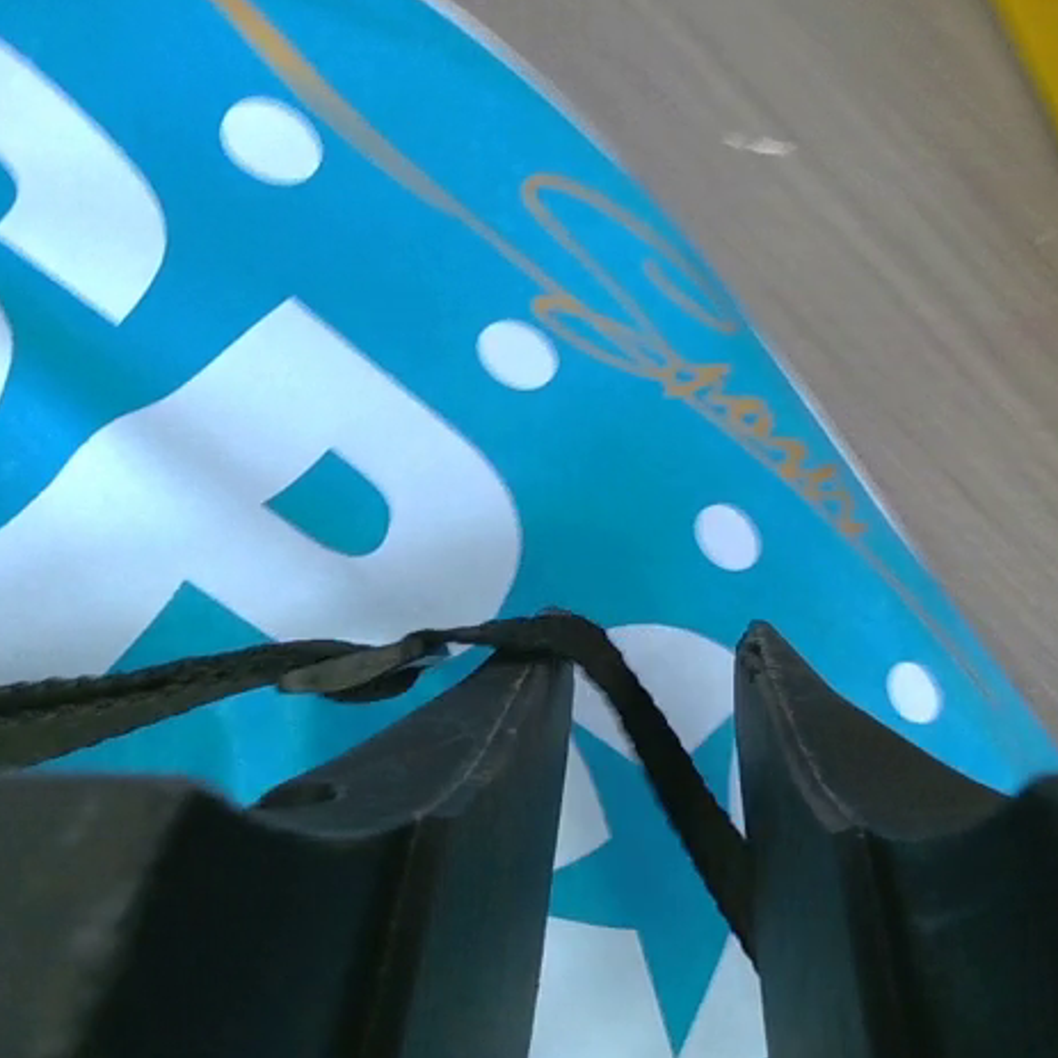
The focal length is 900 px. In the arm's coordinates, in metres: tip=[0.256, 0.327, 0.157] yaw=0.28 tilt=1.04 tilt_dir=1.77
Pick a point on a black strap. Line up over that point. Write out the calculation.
Black strap: pixel (14, 723)
Going straight down, the gripper lands at: (622, 644)
Offset right in the image ≈ -0.101 m
Offset up in the image ≈ -0.016 m
Image right, in the arm's axes = (cos(yaw), sin(yaw)) = (cos(0.28), sin(0.28)) = (0.961, 0.276)
Image up, in the arm's axes = (-sin(yaw), cos(yaw)) = (-0.276, 0.961)
Move = offset right × image right + offset up × image up = -0.101 × (0.961, 0.276) + (-0.016) × (-0.276, 0.961) = (-0.093, -0.043) m
New position = tip + move = (0.256, 0.327) + (-0.093, -0.043) = (0.163, 0.284) m
Distance to move = √((-0.093)² + (-0.043)²) = 0.102 m
Already lined up (within 0.02 m)? 0.102 ≥ 0.02, so no
